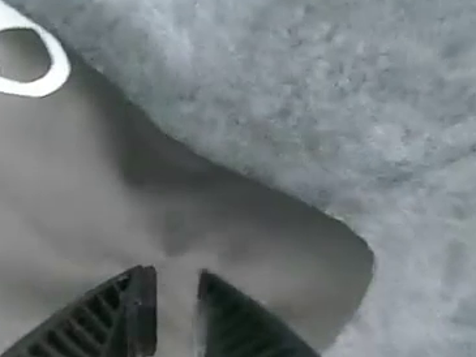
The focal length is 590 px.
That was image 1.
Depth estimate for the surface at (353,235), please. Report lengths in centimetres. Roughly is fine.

about 17 cm

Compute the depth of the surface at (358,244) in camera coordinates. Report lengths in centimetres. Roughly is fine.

about 17 cm

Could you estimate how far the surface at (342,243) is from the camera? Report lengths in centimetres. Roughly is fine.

about 16 cm

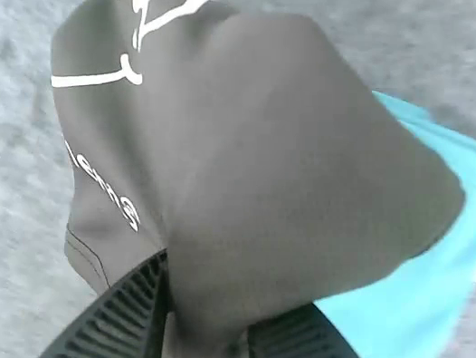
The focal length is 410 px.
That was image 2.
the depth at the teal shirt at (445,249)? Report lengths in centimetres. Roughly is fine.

about 23 cm

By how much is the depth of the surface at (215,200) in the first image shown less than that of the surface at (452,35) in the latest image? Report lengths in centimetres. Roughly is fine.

8 cm

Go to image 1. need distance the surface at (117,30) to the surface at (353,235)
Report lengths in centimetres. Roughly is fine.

about 9 cm

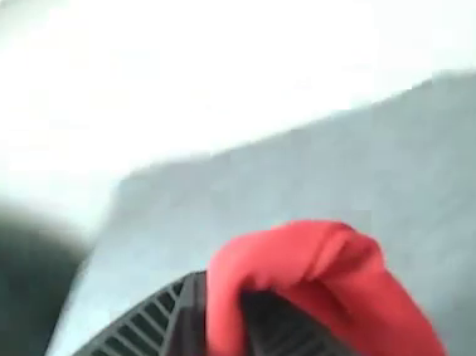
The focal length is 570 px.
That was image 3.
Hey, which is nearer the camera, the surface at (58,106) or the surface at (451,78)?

the surface at (451,78)

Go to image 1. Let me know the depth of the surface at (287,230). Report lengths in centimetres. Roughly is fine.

about 16 cm

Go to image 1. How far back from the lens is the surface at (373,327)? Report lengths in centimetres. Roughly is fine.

about 18 cm

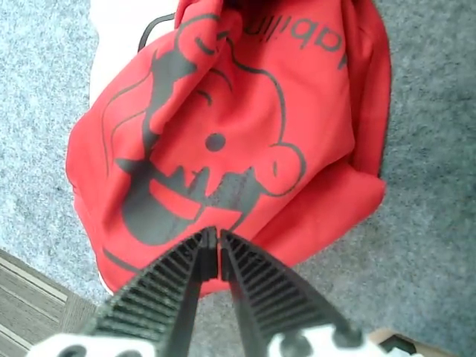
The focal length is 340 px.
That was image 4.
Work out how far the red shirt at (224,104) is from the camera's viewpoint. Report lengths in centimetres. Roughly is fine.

about 16 cm

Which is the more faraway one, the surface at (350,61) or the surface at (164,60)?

the surface at (350,61)

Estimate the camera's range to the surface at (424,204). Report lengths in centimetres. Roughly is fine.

about 21 cm

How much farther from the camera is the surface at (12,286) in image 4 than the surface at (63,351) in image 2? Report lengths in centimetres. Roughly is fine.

107 cm

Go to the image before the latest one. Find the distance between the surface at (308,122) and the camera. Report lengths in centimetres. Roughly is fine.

about 58 cm

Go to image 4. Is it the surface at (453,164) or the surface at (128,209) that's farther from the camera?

the surface at (453,164)

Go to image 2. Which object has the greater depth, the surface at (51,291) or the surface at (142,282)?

the surface at (51,291)

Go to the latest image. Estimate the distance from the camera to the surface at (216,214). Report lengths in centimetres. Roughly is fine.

about 16 cm

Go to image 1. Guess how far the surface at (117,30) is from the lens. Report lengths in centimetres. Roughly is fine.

about 15 cm

